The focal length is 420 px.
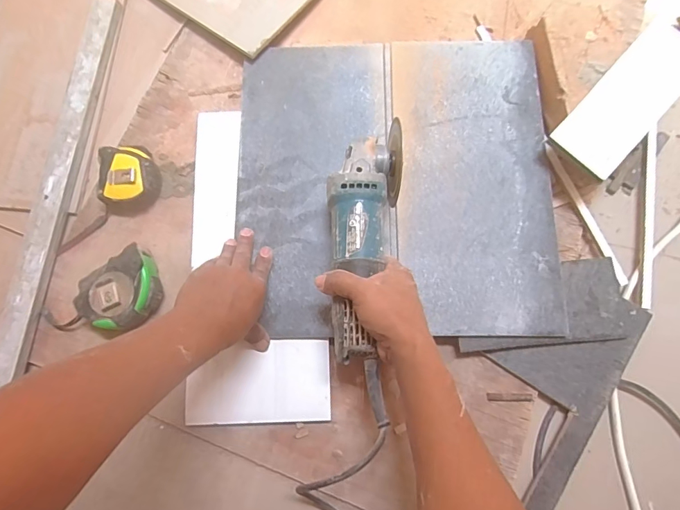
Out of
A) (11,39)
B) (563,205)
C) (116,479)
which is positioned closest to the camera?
(116,479)

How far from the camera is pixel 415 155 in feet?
1.759

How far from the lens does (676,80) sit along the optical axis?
51.0 cm

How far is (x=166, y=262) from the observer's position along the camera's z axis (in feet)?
1.774

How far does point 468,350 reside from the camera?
498mm

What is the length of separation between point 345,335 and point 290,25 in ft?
1.464

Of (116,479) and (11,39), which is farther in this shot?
(11,39)

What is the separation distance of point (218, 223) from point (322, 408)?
0.842 ft

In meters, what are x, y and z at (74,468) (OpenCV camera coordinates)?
(-0.147, 0.119, 0.237)

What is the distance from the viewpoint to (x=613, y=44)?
1.756 feet

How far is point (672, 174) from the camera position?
56.9cm

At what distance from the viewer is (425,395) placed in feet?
1.160

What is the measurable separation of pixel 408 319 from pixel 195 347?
0.185 m

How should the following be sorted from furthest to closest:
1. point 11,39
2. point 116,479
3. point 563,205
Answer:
point 11,39 → point 563,205 → point 116,479

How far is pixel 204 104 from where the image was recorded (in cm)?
58.3

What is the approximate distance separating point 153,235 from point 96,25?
0.307m

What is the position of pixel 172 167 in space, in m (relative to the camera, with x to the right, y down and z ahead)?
(-0.223, -0.116, 0.567)

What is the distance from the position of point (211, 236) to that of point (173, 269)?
6.7cm

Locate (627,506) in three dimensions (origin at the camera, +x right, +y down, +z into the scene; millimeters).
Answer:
(329, 288, 483)

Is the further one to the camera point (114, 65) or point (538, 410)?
point (114, 65)

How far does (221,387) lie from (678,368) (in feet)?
1.825

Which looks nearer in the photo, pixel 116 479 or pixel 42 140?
pixel 116 479

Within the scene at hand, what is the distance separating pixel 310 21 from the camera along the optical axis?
1.992 ft
